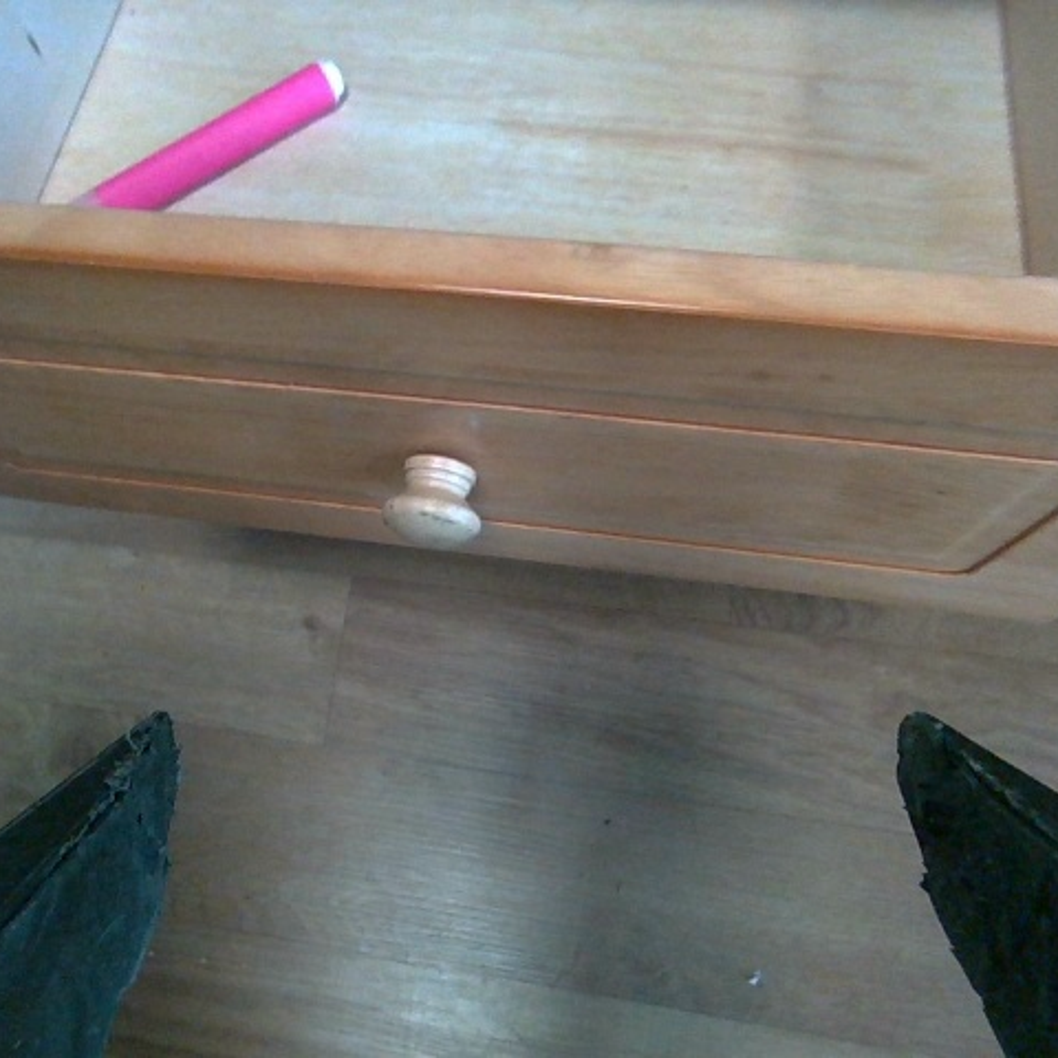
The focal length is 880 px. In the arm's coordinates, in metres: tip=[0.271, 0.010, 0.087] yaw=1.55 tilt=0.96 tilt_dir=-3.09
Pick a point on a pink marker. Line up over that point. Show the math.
Pink marker: pixel (265, 120)
Spot straight below the gripper: (539, 898)
Gap right in the image: about -0.086 m
Gap up in the image: about 0.239 m
Image right, in the arm's axes = (cos(yaw), sin(yaw)) = (cos(1.55), sin(1.55)) = (0.021, 1.000)
Image up, in the arm's axes = (-sin(yaw), cos(yaw)) = (-1.000, 0.021)
Move = gap right * image right + gap up * image up = -0.086 * (0.021, 1.000) + 0.239 * (-1.000, 0.021) = (-0.241, -0.081) m
Goal = tip + move = (0.271, 0.010) + (-0.241, -0.081) = (0.030, -0.071) m
Distance to move = sqrt((-0.241)^2 + (-0.081)^2) = 0.254 m
Lined up before the move (within 0.02 m)? 0.254 >= 0.02, so no
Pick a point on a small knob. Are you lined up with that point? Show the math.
Small knob: pixel (433, 516)
Spot straight below the gripper: (539, 898)
Gap right in the image: about -0.022 m
Gap up in the image: about 0.073 m
Image right, in the arm's axes = (cos(yaw), sin(yaw)) = (cos(1.55), sin(1.55)) = (0.021, 1.000)
Image up, in the arm's axes = (-sin(yaw), cos(yaw)) = (-1.000, 0.021)
Move = gap right * image right + gap up * image up = -0.022 * (0.021, 1.000) + 0.073 * (-1.000, 0.021) = (-0.073, -0.020) m
Goal = tip + move = (0.271, 0.010) + (-0.073, -0.020) = (0.198, -0.010) m
Distance to move = sqrt((-0.073)^2 + (-0.020)^2) = 0.076 m
Lined up (within 0.02 m)? 0.076 >= 0.02, so no
